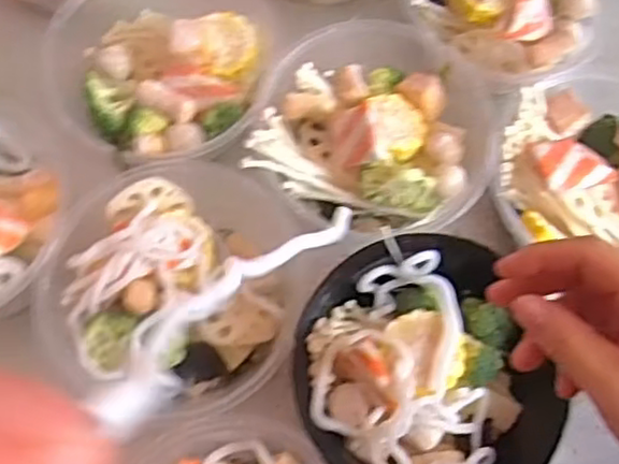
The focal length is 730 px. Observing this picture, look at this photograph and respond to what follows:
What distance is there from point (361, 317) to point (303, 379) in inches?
2.31

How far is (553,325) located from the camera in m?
0.323

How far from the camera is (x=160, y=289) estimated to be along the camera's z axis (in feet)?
1.562

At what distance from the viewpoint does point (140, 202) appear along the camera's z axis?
1.627 feet

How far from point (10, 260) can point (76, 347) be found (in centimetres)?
7.3

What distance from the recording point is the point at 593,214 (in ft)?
1.620

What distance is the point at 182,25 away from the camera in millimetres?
511

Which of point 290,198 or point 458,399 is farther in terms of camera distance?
point 290,198

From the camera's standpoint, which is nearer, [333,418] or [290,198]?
[333,418]

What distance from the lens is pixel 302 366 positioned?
45.0cm

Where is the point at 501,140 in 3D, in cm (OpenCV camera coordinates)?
(13.2, -6.3, 49.1)

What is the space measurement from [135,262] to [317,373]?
13.7cm

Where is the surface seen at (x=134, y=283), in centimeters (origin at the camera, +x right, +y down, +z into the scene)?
(-11.2, 3.2, 47.7)

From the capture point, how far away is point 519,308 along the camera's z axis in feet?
1.095

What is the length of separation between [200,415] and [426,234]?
0.590 ft

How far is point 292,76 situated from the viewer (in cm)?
52.3

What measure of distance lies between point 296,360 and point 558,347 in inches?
6.92

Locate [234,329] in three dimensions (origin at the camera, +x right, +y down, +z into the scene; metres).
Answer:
(-0.047, 0.062, 0.476)

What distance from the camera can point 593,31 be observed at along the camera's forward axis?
555mm

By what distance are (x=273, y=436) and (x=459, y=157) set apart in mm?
225
